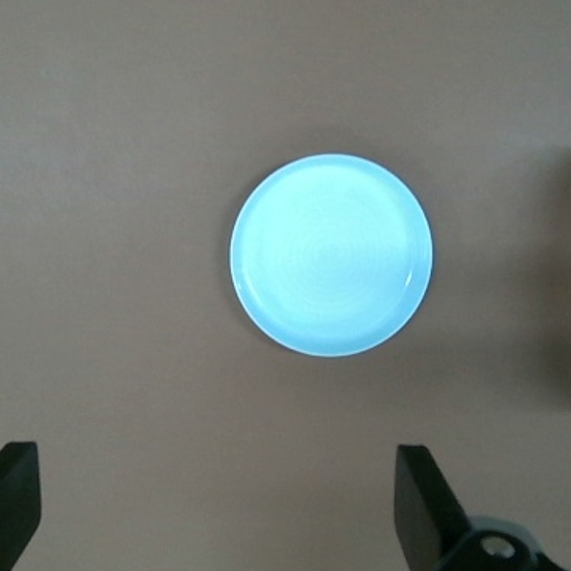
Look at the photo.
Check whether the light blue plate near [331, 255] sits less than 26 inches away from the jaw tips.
Yes.
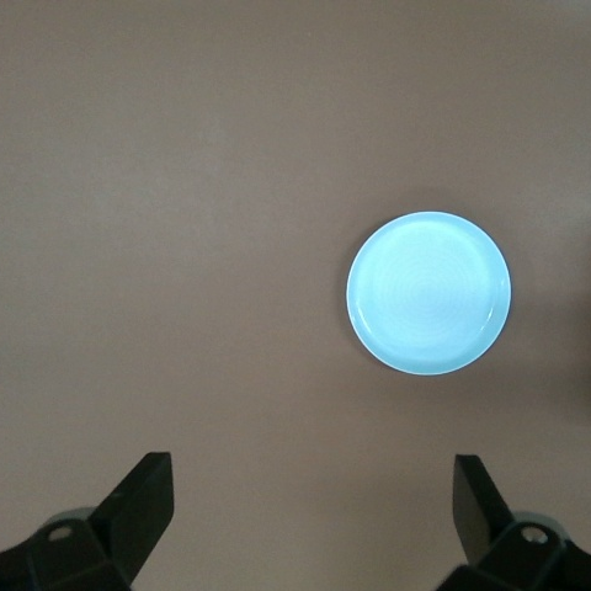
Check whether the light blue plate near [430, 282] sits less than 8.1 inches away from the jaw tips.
No.
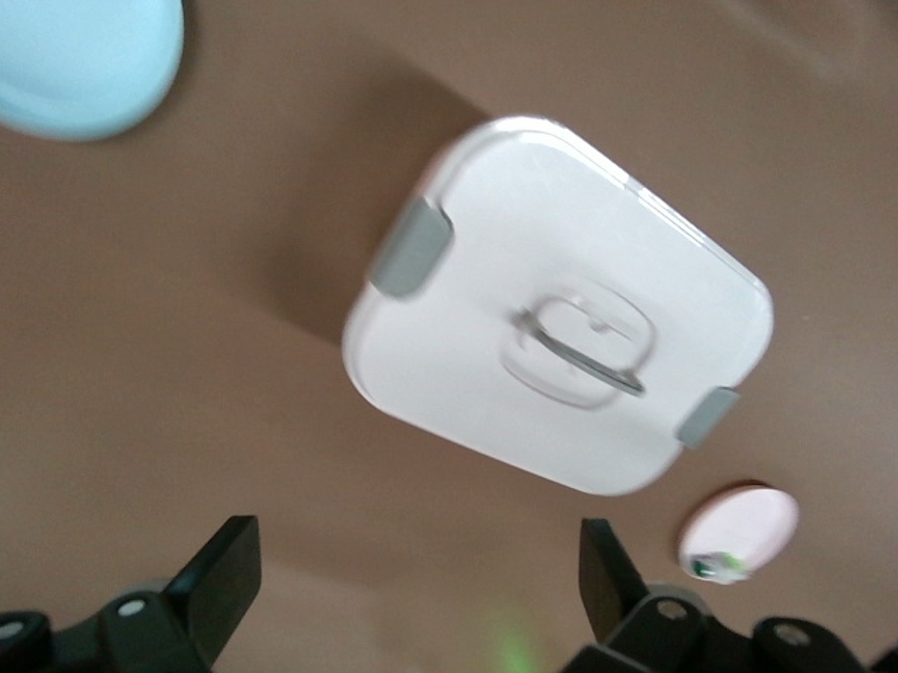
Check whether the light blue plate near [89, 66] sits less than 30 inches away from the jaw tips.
Yes.
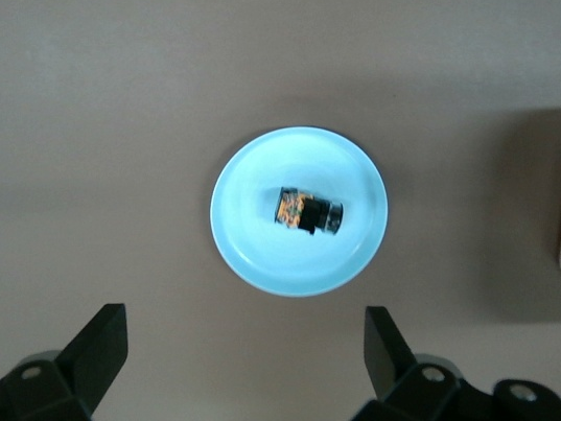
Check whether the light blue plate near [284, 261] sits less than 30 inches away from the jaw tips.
Yes.
